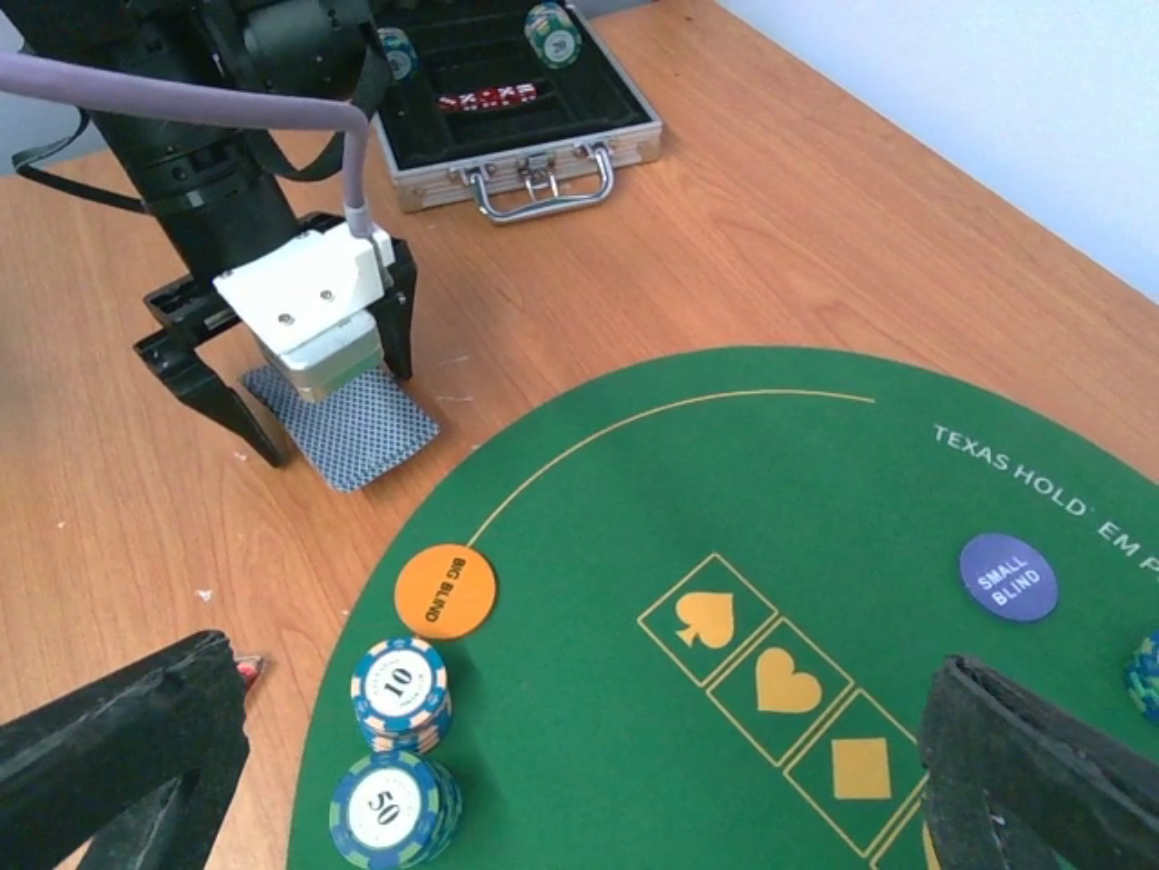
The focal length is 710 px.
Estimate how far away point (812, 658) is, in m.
0.331
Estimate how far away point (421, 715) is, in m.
0.292
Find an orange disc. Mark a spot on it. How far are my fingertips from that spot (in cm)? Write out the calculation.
Where the fingertips would meet: at (589, 673), depth ≈ 9.6 cm
Orange disc: at (444, 589), depth ≈ 34.4 cm
Forward = object depth - fingertip depth = 34.4 - 9.6 = 24.8 cm
Right of the fingertips ≈ -6.7 cm
Down from the fingertips ≈ 4.4 cm
Distance = √(forward² + right² + down²) = √(24.8² + (-6.7)² + 4.4²) = 26.1 cm
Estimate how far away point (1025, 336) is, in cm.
45.5
